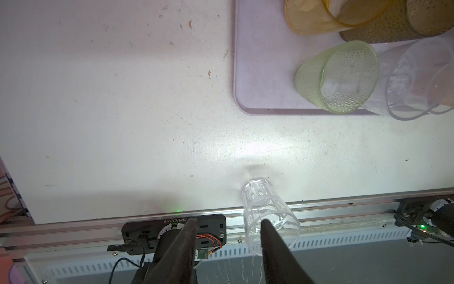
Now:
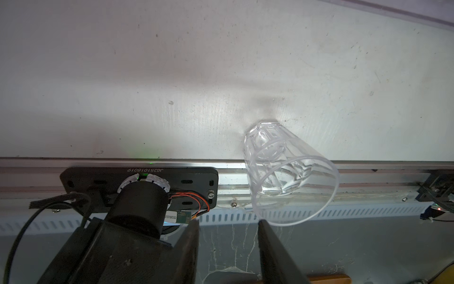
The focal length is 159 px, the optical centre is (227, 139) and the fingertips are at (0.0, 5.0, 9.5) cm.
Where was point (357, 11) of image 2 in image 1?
[300, 113]
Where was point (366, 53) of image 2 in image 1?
[313, 132]
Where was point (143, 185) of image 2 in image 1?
[175, 232]
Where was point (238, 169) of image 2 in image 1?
[240, 213]
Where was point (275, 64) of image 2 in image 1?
[255, 146]
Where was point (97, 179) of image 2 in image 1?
[144, 229]
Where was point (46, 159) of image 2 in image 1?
[113, 219]
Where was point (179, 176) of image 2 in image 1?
[198, 223]
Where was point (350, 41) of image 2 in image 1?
[301, 127]
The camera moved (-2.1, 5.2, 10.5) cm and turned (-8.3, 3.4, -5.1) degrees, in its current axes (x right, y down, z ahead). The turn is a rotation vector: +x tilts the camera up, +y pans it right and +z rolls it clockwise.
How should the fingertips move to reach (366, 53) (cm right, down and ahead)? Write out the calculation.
In image 1: (313, 132)
Lens distortion: small
With the camera's turn undone = (313, 132) rotated by (8.3, -3.4, 5.1) degrees = (303, 116)
Disparity in x = 303 - 366 = -63 px
Pixels from centre = 303 - 227 = 76 px
Depth = (focal length * move right - pixels from centre * move ahead) / disparity = (159 * (-2.1) - 76 * 10.5) / (-63) = (-333.9 - 798) / (-63) = -1131.9 / (-63) = 18.0 cm
Right of the camera: about 15.8 cm
Down from the camera: about -9.3 cm
From the fingertips = (right, down, depth) - fingertips = (15.8, -9.3, 18.0) - (0.0, 5.0, 9.5) = (15.8, -14.3, 8.5) cm
Between the fingers? no
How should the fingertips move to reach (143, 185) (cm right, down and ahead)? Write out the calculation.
In image 1: (175, 232)
Lens distortion: small, but non-square pixels can throw off triangulation
Depth by eye: about 19.9 cm
Right of the camera: about -10.5 cm
Down from the camera: about 5.3 cm
From the fingertips = (right, down, depth) - fingertips = (-10.5, 5.3, 19.9) - (0.0, 5.0, 9.5) = (-10.5, 0.3, 10.4) cm
Between the fingers? no
